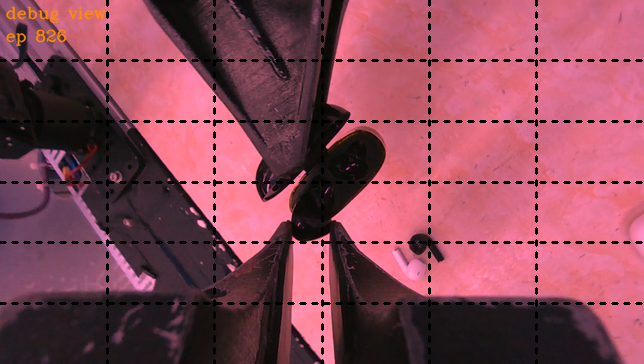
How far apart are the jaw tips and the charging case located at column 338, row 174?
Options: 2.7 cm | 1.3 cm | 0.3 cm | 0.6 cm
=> 2.7 cm
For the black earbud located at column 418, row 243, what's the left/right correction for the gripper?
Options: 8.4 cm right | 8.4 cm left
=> 8.4 cm right
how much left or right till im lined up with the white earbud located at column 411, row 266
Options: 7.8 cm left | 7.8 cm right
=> 7.8 cm right
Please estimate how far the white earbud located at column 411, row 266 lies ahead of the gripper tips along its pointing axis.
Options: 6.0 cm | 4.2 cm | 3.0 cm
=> 4.2 cm
